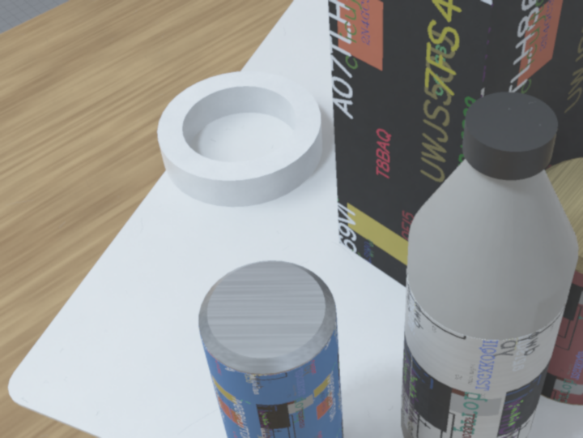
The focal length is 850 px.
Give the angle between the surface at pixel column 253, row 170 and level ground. About 0°.
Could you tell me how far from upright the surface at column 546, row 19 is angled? About 0°.
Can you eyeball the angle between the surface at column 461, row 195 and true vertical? About 25°.
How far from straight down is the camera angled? About 43°.
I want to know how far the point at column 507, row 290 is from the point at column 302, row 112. About 288 millimeters.
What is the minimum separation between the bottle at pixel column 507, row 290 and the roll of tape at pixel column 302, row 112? About 158 millimeters.
